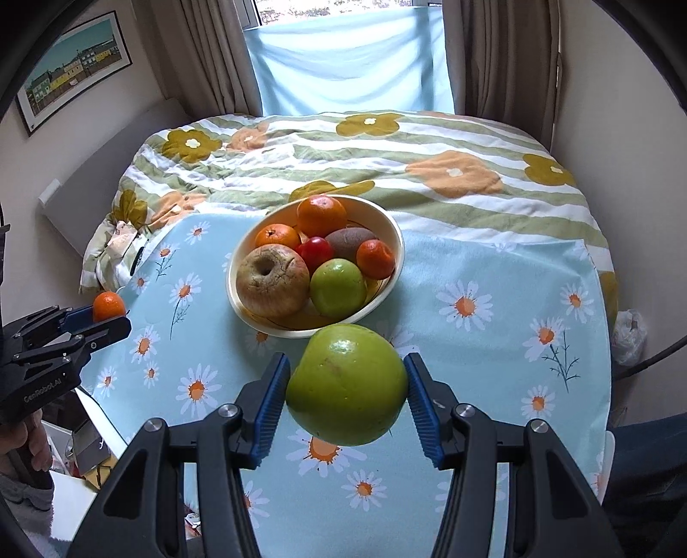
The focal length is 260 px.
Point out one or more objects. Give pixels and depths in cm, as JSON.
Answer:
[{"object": "large green apple", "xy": [347, 384], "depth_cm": 9.0}]

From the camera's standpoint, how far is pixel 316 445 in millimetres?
201

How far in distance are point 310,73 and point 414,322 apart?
1.550 metres

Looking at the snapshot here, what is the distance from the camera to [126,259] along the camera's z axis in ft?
2.433

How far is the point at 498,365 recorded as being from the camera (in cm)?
21.2

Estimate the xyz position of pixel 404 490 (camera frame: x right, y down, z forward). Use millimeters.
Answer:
(49, 162, 168)

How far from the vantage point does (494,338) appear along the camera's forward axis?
22.7 cm

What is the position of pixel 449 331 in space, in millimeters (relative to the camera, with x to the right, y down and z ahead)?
(102, 37, 241)

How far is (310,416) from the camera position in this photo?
0.093 meters

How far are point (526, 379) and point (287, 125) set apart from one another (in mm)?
1228

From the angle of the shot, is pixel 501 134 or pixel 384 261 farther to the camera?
pixel 501 134

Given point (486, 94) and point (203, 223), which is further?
point (486, 94)

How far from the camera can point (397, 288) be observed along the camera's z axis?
10.94 inches

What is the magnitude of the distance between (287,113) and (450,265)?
62.57 inches

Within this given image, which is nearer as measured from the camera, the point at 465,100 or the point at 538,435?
the point at 538,435

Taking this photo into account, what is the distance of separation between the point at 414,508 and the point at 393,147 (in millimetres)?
931

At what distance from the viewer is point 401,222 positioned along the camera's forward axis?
0.586 m

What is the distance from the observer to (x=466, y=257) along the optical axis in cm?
28.6
